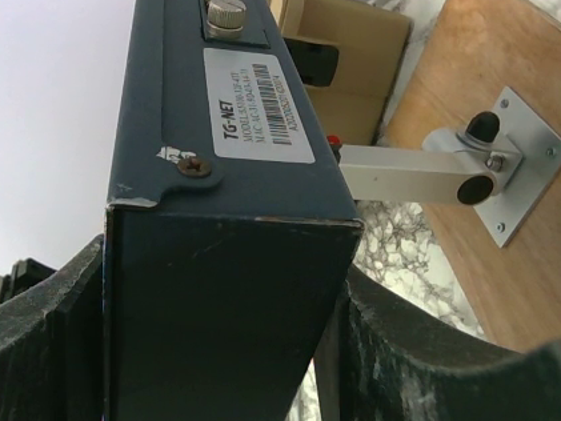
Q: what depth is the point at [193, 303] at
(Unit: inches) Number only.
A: 3.7
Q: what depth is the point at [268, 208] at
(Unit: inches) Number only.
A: 3.5
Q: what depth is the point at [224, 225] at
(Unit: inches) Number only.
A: 3.3
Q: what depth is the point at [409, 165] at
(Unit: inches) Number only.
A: 15.0
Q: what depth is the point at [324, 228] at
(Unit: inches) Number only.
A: 3.5
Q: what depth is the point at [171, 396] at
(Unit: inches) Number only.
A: 4.4
